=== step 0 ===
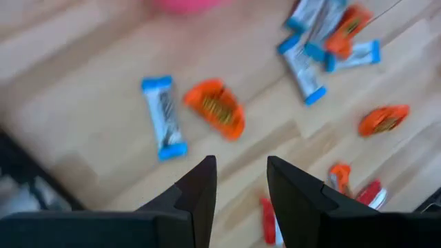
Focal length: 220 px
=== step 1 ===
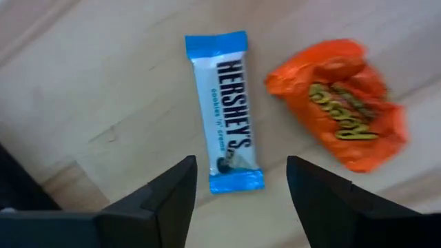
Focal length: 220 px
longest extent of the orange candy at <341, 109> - 8.0 cm
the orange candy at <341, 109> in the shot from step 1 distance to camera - 12.0 cm
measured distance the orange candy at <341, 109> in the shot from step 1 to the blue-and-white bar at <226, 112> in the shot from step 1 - 6.3 cm
